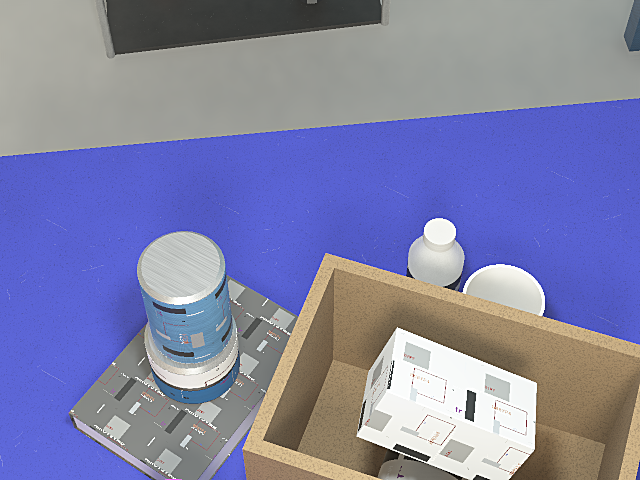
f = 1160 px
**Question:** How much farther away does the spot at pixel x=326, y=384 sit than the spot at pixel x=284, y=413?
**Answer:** 16 cm

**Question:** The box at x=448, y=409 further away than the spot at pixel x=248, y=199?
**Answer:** nope

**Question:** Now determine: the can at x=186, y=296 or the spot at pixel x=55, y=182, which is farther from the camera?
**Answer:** the spot at pixel x=55, y=182

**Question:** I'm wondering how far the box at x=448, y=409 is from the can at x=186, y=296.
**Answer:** 23 cm

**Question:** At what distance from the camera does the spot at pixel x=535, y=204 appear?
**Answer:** 127 cm

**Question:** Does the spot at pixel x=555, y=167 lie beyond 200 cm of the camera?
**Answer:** nope

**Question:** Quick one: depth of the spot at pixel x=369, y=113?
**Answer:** 240 cm

